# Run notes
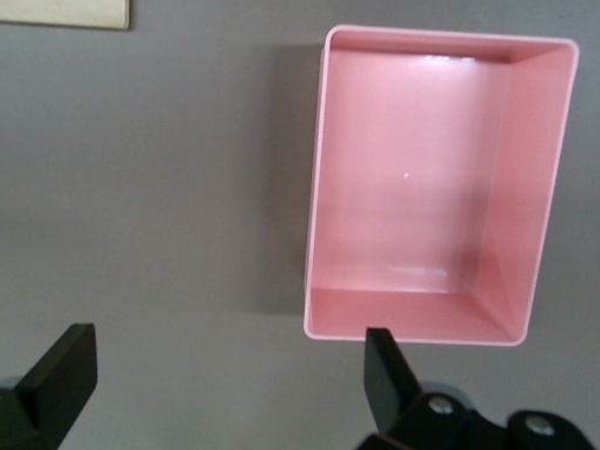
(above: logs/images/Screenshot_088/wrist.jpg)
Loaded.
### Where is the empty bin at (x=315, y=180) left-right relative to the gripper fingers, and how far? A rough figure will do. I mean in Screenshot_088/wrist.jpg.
Probably 6 cm to the right.

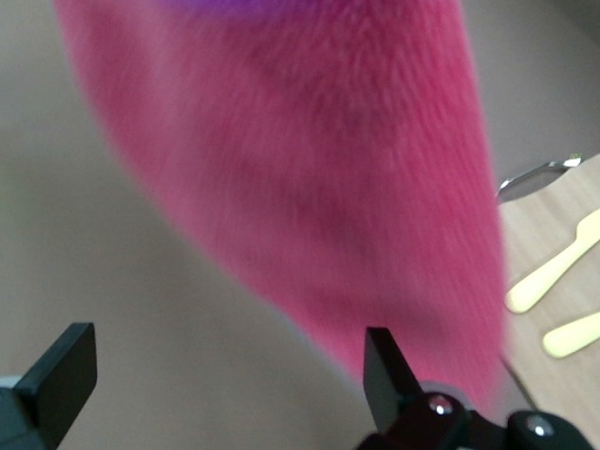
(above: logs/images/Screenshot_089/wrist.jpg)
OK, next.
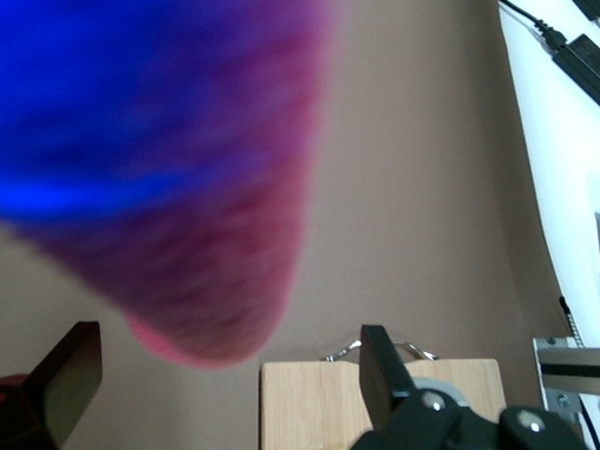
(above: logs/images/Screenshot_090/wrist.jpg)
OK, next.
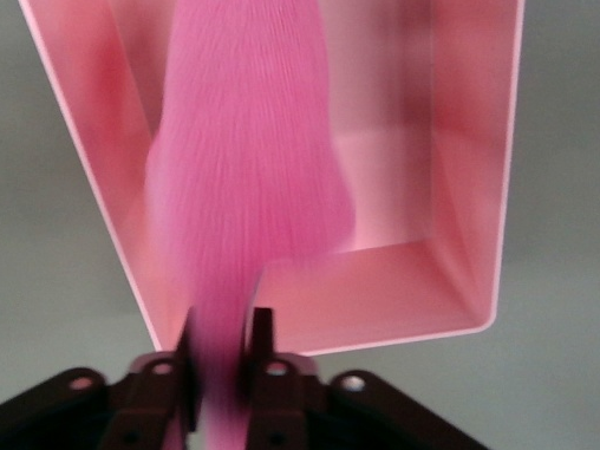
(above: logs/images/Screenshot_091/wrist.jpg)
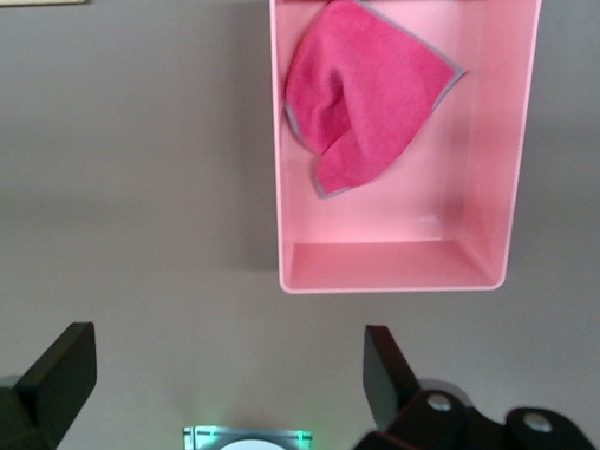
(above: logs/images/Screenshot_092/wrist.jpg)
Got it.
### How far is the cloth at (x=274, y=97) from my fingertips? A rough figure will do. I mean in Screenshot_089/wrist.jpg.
Around 9 cm to the cloth at (x=274, y=97).

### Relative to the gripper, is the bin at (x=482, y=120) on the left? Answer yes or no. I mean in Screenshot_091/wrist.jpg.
No

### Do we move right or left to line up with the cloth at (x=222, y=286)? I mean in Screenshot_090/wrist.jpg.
Left, I think.

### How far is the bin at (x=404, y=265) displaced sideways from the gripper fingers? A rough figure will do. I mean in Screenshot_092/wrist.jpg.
Roughly 18 cm to the right.

